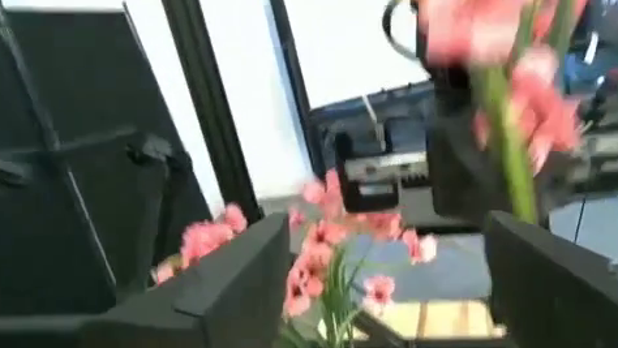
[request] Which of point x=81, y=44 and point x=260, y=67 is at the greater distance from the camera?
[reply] point x=260, y=67
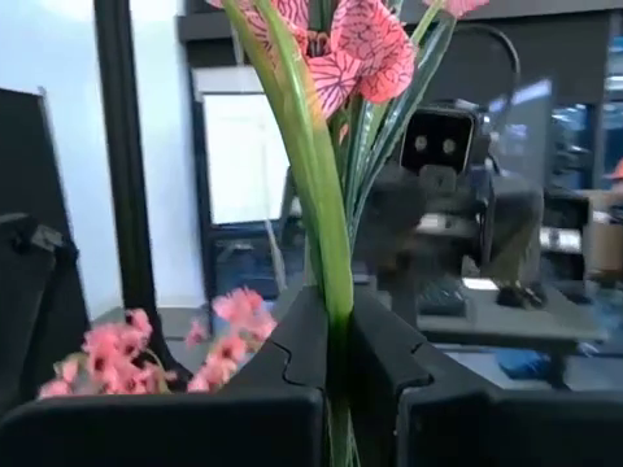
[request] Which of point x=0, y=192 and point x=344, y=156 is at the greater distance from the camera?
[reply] point x=0, y=192
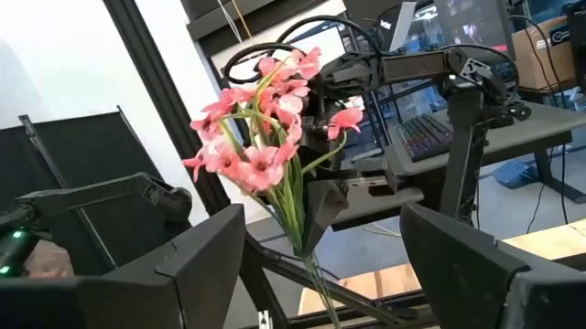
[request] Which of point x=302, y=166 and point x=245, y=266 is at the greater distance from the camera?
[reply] point x=245, y=266
